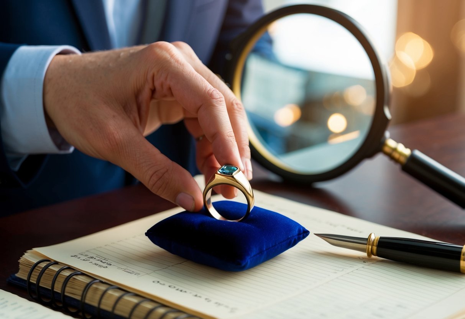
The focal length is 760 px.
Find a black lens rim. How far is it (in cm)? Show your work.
Pixel: (380, 85)
Endpoints: (278, 9), (362, 159)
Size in the image = sqrt((362 - 278)**2 + (159 - 9)**2) = 172 px
Physical size ~ 9.4 cm
Depth = focal length * physical size / size in the image = 760 * 9.4 / 172 = 41.5 cm
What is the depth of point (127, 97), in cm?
35.4
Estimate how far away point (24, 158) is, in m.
0.411
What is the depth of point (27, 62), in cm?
37.8
